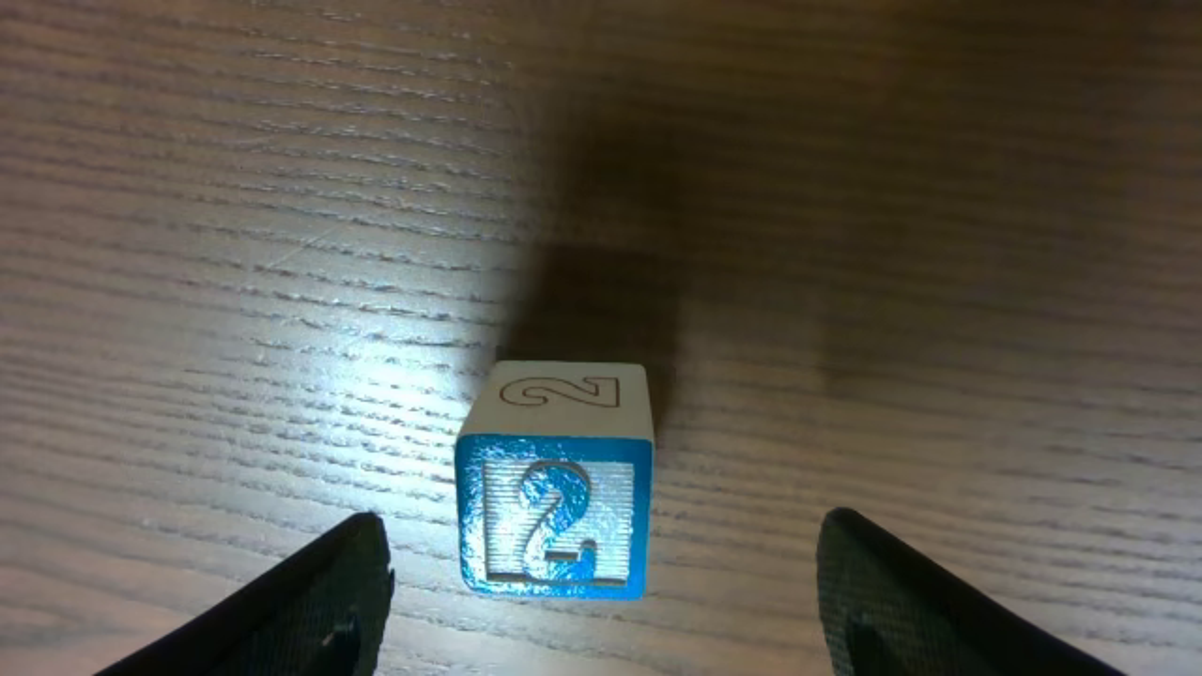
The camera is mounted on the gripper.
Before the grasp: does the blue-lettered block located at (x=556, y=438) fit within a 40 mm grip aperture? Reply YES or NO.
YES
